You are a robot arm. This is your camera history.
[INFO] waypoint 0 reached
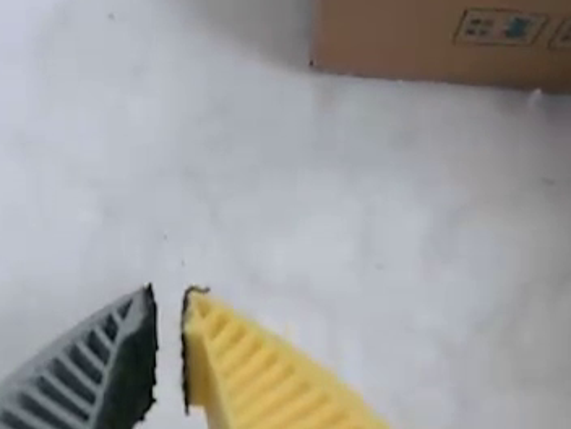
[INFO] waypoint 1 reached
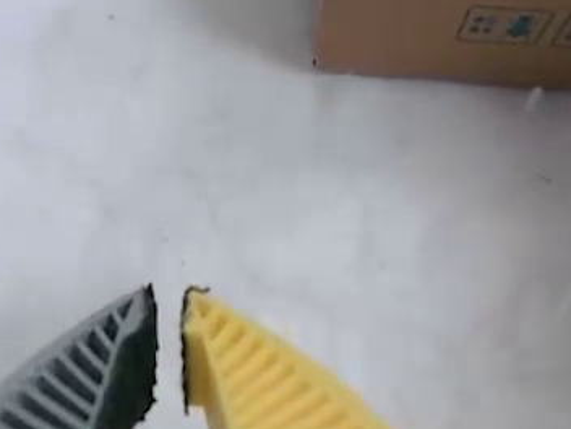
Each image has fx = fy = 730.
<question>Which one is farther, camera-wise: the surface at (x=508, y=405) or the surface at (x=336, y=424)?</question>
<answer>I'd go with the surface at (x=508, y=405).</answer>
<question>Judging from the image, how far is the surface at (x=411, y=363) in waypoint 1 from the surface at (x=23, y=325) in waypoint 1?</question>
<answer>Roughly 3.5 in in a straight line.</answer>
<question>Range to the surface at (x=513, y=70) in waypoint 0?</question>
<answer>Somewhere near 7.5 in.</answer>
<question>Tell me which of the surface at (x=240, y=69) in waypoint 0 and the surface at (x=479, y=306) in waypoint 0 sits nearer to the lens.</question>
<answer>The surface at (x=479, y=306) in waypoint 0 is closest.</answer>
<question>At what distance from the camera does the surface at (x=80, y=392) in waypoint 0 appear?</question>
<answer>About 4.1 in.</answer>
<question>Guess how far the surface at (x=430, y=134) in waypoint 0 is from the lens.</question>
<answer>I'd estimate 7.7 in.</answer>
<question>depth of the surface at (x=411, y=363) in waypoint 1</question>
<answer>Maybe 6.7 in.</answer>
